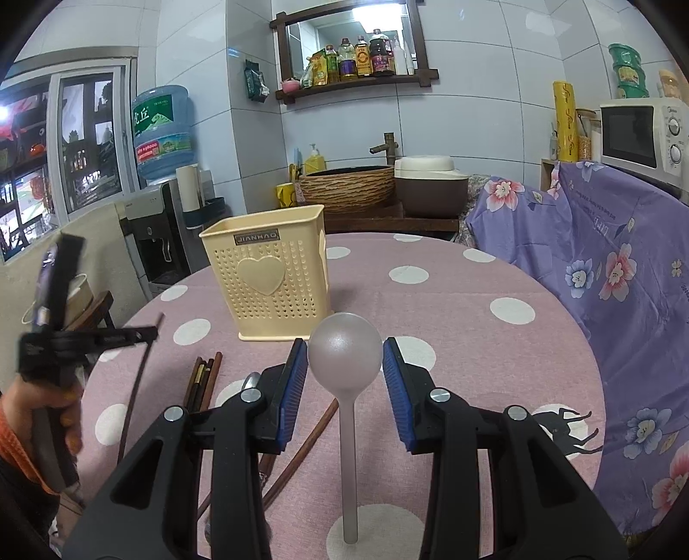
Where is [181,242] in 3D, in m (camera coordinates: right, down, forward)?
(-0.615, -0.134, 0.858)

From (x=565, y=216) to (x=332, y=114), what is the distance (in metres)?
1.085

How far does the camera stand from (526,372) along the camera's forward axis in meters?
0.224

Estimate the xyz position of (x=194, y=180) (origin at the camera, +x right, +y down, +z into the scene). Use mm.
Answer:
(-526, -342, 777)

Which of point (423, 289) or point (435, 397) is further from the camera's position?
point (423, 289)

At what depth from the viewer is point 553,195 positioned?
2.339ft

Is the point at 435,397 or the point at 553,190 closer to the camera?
the point at 435,397

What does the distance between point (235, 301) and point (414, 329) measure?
0.227m

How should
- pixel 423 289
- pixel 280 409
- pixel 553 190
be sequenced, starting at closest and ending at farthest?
pixel 280 409
pixel 423 289
pixel 553 190

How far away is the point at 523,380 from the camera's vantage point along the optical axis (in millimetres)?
217

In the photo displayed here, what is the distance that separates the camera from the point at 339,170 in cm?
110.4

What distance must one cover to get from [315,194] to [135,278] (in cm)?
89.5

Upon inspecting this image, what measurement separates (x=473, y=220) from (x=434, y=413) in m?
0.752

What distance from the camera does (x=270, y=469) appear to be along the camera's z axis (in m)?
0.172

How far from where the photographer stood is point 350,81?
0.918 metres

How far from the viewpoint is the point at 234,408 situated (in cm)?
6.7

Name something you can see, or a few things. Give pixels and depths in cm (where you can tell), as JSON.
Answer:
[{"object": "chopstick", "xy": [138, 383], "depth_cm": 25.8}, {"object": "holder", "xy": [267, 288], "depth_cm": 29.6}, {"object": "table", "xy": [474, 323], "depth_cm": 31.5}, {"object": "metal spoon", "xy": [345, 353], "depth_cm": 12.4}, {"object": "water dispenser", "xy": [159, 224]}, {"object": "purple flowered cloth", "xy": [603, 280]}]

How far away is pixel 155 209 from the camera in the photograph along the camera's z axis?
2.507 feet
